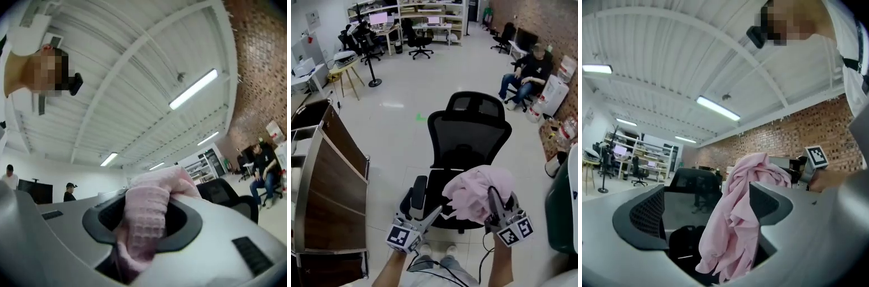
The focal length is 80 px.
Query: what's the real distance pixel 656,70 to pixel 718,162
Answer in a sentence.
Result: The direct distance between pixel 656,70 and pixel 718,162 works out to 11.8 feet.
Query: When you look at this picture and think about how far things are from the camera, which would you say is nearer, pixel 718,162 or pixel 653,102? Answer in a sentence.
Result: In the depth comparison of pixel 718,162 and pixel 653,102, the closer one is pixel 653,102.
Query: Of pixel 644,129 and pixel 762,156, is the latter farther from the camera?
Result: No.
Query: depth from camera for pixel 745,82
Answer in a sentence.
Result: Seen from the camera, pixel 745,82 lies at a depth of 5.2 feet.
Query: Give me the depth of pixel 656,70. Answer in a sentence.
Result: From the viewpoint of this photo, pixel 656,70 is 3.5 feet away.
